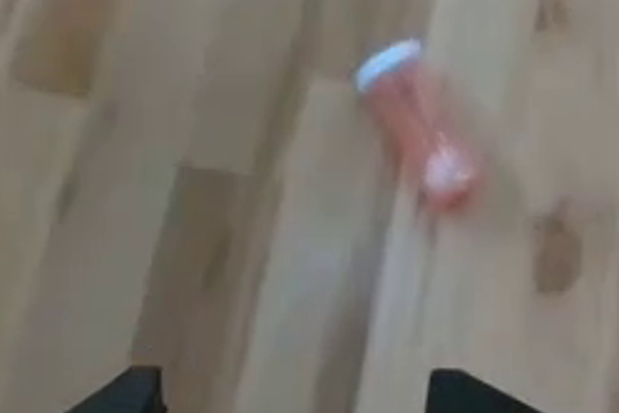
Query: For a two-finger grasp, how wide is the pink-red bottle?
Result: 26 mm
Query: I'm curious how long the pink-red bottle is.
A) 121 mm B) 228 mm C) 429 mm D) 65 mm
Result: D
